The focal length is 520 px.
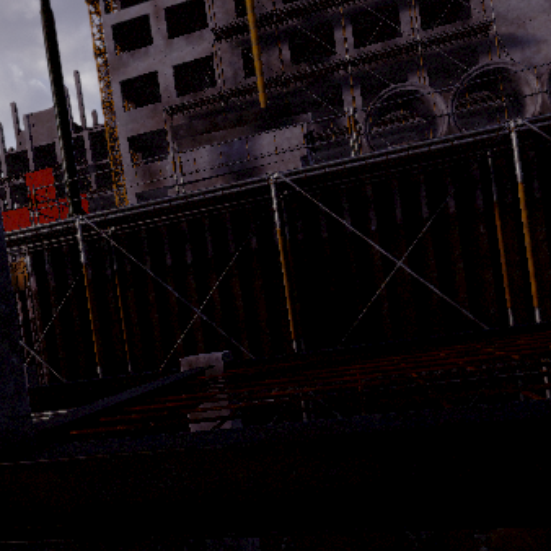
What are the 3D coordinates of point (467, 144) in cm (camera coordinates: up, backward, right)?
(231, -1040, 340)

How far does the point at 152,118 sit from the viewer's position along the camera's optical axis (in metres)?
37.5

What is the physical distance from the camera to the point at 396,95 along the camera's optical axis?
12200 millimetres

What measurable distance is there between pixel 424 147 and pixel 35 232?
305 inches

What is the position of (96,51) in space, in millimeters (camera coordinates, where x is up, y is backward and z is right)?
(20931, -50606, -17165)

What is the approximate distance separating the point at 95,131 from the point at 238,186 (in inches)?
2371

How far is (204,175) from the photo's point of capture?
50.1 ft

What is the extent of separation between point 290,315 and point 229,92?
28.4 m

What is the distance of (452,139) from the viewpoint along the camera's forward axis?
32.2 ft

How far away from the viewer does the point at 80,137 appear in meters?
65.4

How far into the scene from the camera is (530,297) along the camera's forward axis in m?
10.9

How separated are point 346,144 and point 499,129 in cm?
2648

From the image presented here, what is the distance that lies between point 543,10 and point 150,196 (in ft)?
89.5

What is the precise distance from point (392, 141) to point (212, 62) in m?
13.9

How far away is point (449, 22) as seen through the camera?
134 ft

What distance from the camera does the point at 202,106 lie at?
122 ft

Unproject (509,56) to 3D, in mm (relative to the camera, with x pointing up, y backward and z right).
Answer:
(12624, -34709, 13459)

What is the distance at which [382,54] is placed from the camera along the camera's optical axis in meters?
34.7
